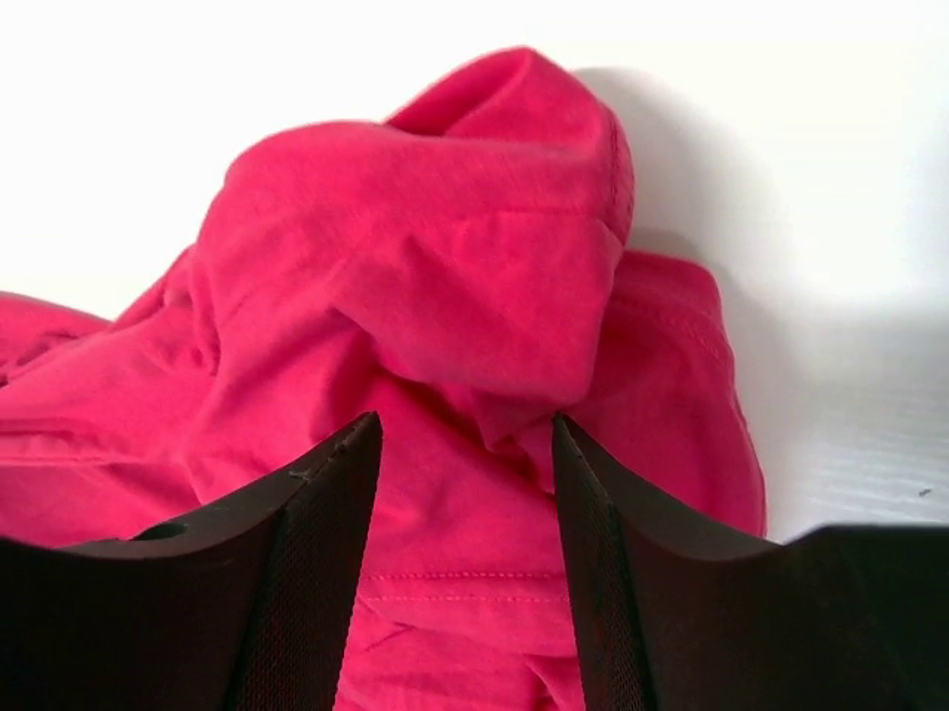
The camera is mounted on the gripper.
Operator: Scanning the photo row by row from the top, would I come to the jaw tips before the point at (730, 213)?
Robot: no
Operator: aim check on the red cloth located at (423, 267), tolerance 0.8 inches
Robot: no
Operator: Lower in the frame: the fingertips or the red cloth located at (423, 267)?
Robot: the fingertips
